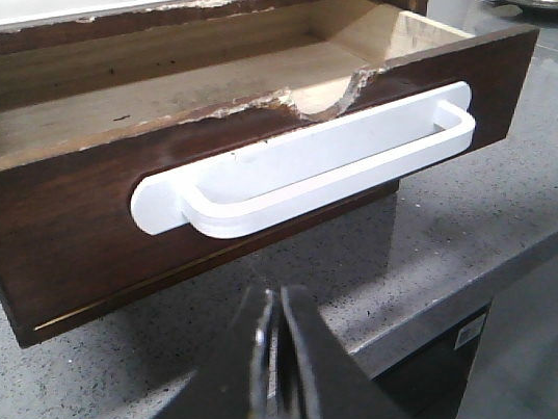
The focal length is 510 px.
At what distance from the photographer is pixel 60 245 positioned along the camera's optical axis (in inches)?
8.46

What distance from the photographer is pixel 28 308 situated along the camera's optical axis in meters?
0.224

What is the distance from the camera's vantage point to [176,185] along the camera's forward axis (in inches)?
8.81

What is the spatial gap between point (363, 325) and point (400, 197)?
0.167m

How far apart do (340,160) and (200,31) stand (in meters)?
0.246

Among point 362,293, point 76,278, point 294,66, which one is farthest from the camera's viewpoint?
point 294,66

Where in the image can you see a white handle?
(308,174)

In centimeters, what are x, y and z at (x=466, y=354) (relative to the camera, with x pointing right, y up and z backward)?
(18.9, -14.5, -53.4)

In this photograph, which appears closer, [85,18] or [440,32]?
[85,18]

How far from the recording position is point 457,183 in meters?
0.520

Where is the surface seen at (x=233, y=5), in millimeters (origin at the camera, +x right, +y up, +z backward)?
(-28, 126, -312)

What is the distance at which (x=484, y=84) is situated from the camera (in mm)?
315

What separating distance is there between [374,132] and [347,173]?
0.049 meters

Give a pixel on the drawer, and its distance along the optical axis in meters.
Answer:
(202, 167), 0.226 meters

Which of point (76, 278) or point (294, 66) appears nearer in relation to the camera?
point (76, 278)

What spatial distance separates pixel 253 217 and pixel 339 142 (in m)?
0.073

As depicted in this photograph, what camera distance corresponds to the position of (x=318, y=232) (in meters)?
0.460

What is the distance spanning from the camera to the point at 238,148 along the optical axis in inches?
9.38

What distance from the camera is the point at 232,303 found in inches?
15.56
